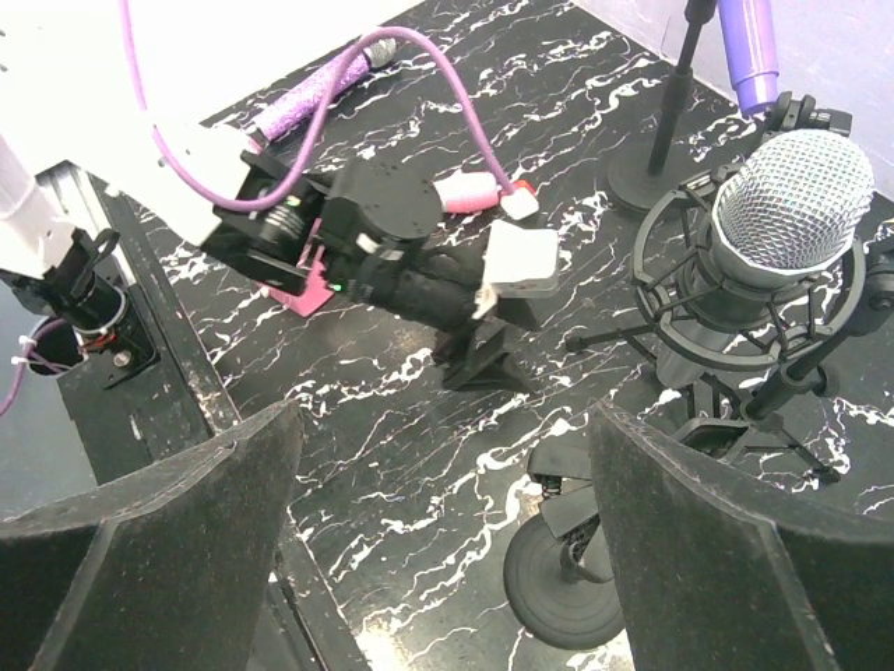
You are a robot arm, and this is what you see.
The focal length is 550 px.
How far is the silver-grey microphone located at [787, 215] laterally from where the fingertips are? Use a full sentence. The left-right offset of the silver-grey microphone located at [787, 215] with respect to the end effector is 11.6 cm to the right.
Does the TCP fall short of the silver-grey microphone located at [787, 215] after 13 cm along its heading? no
